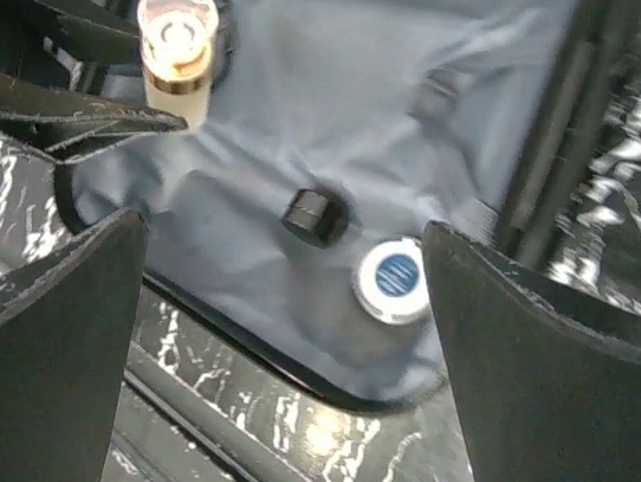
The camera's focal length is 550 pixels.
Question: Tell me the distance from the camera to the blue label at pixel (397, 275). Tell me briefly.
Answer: Roughly 398 millimetres from the viewpoint.

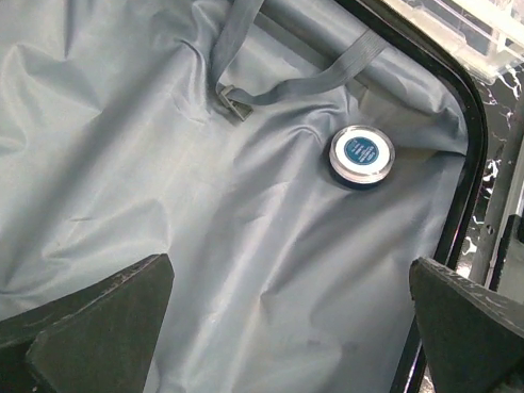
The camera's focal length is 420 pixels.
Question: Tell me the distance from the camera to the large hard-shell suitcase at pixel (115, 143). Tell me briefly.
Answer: Roughly 351 millimetres from the viewpoint.

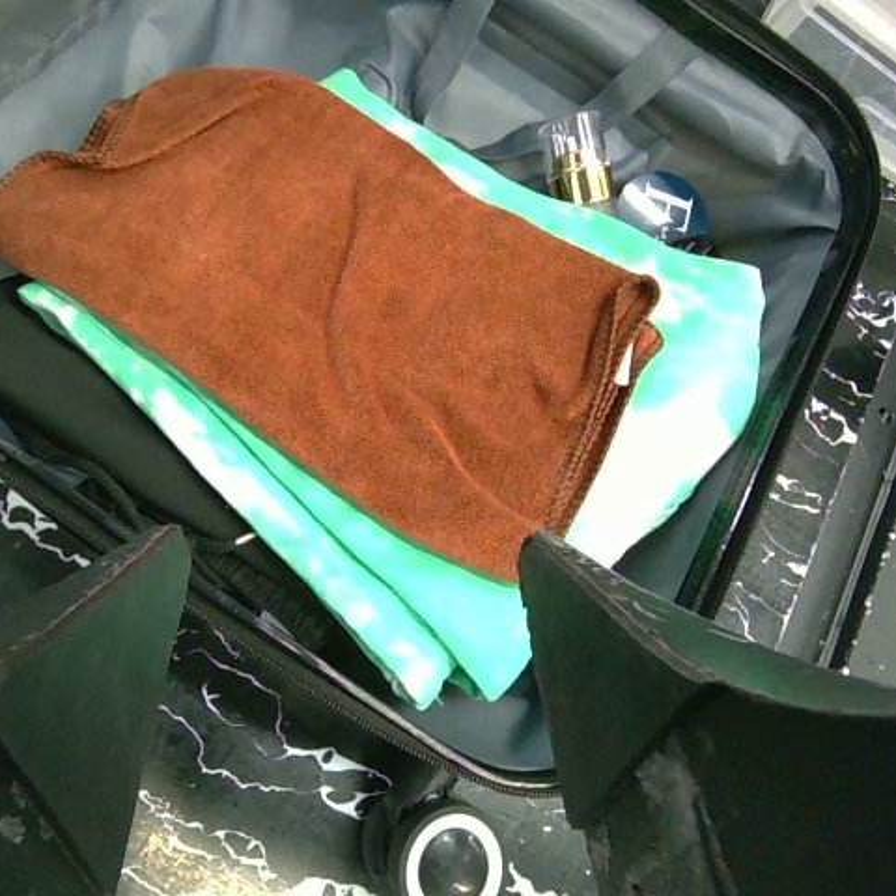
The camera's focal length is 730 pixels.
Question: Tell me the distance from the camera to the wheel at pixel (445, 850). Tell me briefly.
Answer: Roughly 315 millimetres from the viewpoint.

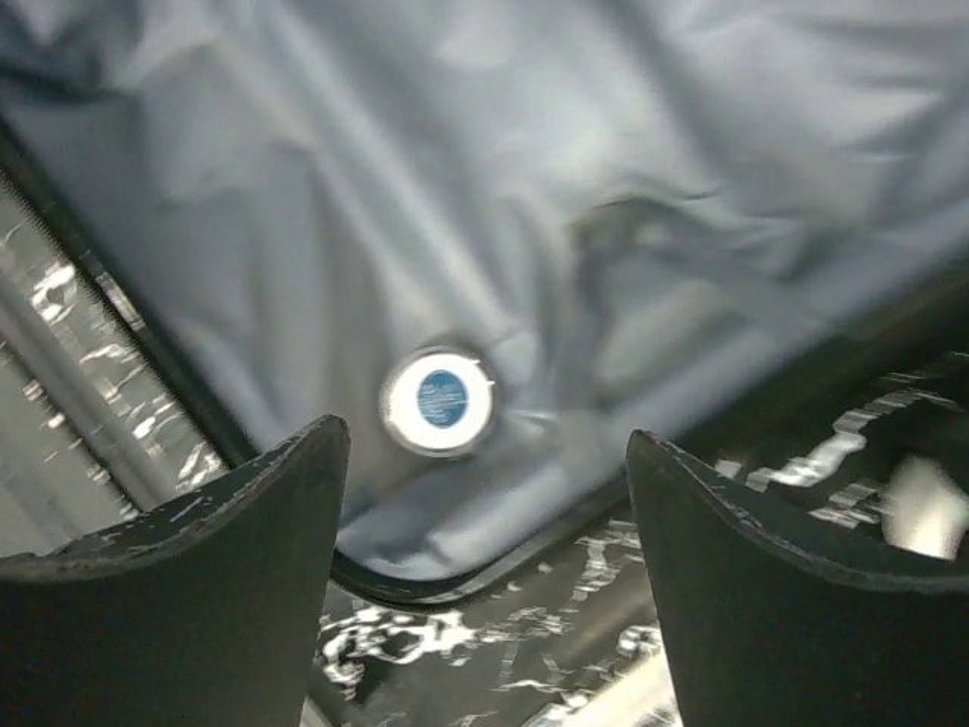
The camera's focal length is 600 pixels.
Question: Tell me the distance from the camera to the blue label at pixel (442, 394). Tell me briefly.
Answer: Roughly 344 millimetres from the viewpoint.

